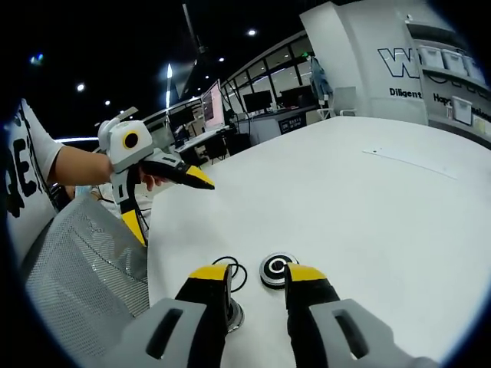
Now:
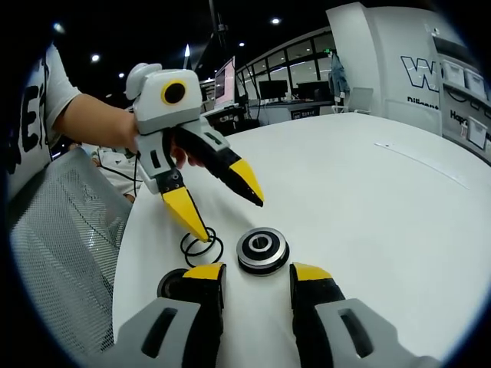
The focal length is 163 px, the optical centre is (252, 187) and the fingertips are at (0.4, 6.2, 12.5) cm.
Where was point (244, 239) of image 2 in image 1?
[264, 263]
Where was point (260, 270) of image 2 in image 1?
[278, 286]
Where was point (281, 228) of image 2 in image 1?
[290, 249]
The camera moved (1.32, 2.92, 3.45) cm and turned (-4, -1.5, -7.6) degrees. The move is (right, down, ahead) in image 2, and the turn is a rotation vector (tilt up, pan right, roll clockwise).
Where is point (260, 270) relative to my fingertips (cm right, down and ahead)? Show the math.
In image 1: (278, 286)
Lens distortion: too large to triangulate
Estimated depth ≈ 11.6 cm
Right of the camera ≈ 0.6 cm
Down from the camera ≈ 6.5 cm
Offset = (right, down, depth) - fingertips = (0.6, 6.5, 11.6) - (0.4, 6.2, 12.5) = (0.2, 0.3, -0.9) cm
Between the fingers? yes
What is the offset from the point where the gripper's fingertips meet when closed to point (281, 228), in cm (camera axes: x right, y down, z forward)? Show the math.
In image 1: (290, 249)
Lens distortion: too large to triangulate
Estimated depth ≈ 16.4 cm
Right of the camera ≈ 3.0 cm
Down from the camera ≈ 4.3 cm
Offset = (right, down, depth) - fingertips = (3.0, 4.3, 16.4) - (0.4, 6.2, 12.5) = (2.6, -1.9, 3.9) cm
Between the fingers? no
